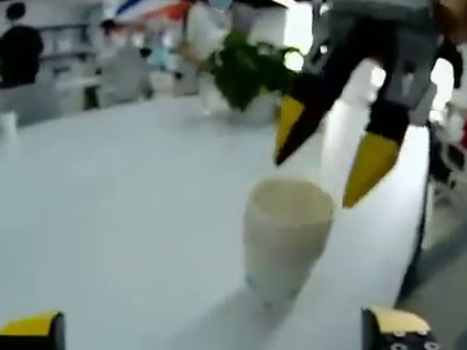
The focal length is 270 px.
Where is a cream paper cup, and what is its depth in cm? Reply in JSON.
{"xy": [286, 238], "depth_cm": 18.5}
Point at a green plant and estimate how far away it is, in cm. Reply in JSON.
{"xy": [250, 64], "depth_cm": 70.2}
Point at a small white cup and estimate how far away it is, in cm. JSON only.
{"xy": [8, 125], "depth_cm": 71.2}
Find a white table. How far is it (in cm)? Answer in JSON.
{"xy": [92, 231], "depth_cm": 34.7}
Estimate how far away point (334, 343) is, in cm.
20.4
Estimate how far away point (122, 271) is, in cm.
28.5
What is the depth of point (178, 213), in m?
0.39
